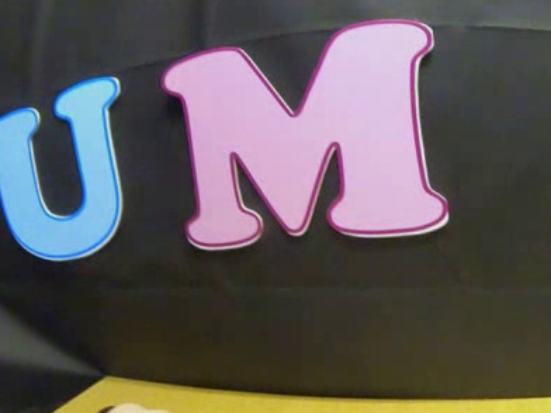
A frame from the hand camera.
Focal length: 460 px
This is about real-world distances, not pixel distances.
I'm wondering how far the point at (298, 7) is from the point at (395, 21).
~0.13 m
I'm wondering how far the point at (428, 318) is from the point at (177, 226).
~0.39 m
I'm wondering how far the point at (224, 243) is from the point at (151, 221).
~0.12 m
Depth reading at the point at (395, 21)?
~0.51 m
